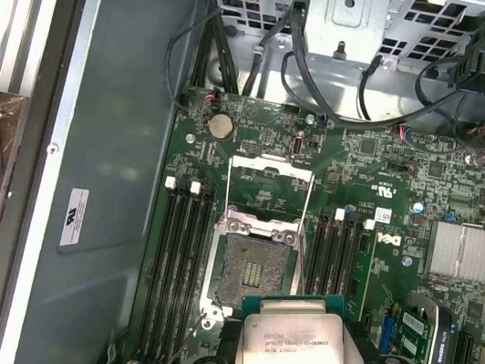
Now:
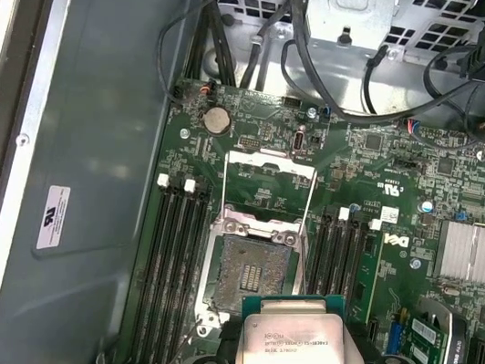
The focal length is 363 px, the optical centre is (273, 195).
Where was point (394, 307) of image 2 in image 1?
[387, 302]
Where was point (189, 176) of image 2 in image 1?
[194, 178]
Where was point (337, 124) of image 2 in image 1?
[334, 130]
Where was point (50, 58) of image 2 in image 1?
[76, 76]
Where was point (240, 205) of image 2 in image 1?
[242, 206]
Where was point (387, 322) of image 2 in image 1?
[381, 316]
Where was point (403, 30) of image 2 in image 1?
[396, 42]
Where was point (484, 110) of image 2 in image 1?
[473, 117]
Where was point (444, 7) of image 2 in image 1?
[433, 22]
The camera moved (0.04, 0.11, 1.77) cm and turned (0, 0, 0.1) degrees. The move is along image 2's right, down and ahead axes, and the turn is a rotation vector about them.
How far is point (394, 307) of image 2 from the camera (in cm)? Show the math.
In image 1: (387, 302)
Lens distortion: small
With the camera's turn undone = (387, 302) rotated by (0, 0, -0.1) degrees = (387, 302)
Shift in x = 387 − 394 = -7 px, too small to triangulate
Estimated depth ≈ 27.4 cm
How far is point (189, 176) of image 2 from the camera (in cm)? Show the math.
In image 1: (194, 178)
Lens distortion: small
With the camera's turn undone = (194, 178) rotated by (0, 0, -0.1) degrees = (194, 178)
Shift in x = 194 − 189 = 5 px, too small to triangulate
Estimated depth ≈ 28.2 cm
